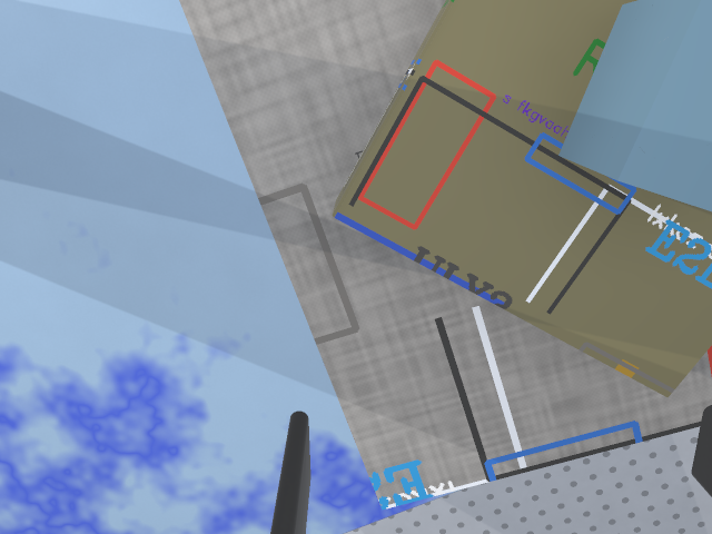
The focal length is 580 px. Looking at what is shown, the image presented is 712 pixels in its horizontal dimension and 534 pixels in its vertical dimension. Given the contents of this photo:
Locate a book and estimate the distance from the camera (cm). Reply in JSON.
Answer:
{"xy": [524, 203], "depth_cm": 20.4}

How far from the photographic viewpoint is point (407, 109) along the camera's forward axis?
0.195m

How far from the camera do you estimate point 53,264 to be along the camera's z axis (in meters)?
0.246

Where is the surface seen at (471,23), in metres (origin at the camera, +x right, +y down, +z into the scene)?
(0.037, -0.078, 0.186)

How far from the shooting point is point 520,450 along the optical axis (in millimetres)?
270

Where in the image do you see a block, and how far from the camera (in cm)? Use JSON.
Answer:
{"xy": [652, 102], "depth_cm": 14.6}

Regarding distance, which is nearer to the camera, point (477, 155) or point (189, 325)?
point (477, 155)

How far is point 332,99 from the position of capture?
0.728ft

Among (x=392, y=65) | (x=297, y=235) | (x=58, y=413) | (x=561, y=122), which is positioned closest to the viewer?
(x=561, y=122)

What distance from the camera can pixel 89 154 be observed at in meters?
0.231

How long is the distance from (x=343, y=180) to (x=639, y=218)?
11.0 centimetres

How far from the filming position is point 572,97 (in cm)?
19.2

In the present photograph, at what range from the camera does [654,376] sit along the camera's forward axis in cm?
22.4

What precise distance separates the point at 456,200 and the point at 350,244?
2.11 inches

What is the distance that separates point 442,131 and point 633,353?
113 millimetres

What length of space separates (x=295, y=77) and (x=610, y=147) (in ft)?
0.384

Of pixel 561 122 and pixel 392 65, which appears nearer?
pixel 561 122

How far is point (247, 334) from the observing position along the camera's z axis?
0.833 ft

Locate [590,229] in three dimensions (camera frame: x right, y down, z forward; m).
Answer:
(0.083, -0.013, 0.206)
